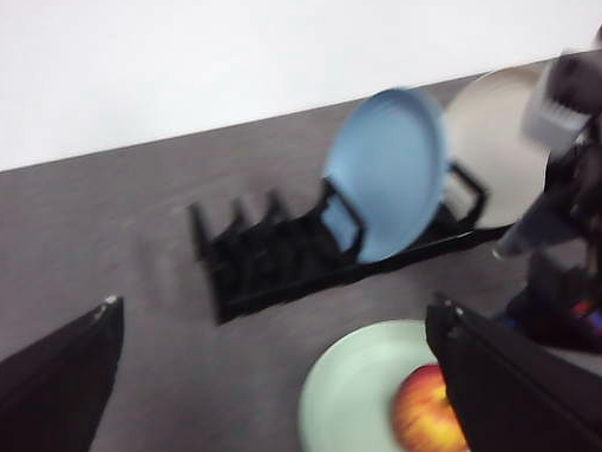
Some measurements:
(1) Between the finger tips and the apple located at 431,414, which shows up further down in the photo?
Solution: The apple located at 431,414
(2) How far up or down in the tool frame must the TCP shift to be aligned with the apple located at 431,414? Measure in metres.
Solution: 0.239 metres down
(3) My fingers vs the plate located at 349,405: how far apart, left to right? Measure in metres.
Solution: 0.066 metres right
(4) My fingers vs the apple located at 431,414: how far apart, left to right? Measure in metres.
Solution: 0.124 metres right
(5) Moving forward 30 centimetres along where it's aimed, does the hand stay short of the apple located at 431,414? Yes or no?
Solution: No
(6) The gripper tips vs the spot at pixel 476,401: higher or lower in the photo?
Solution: Higher
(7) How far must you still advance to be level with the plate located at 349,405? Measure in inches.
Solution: 11.0 inches
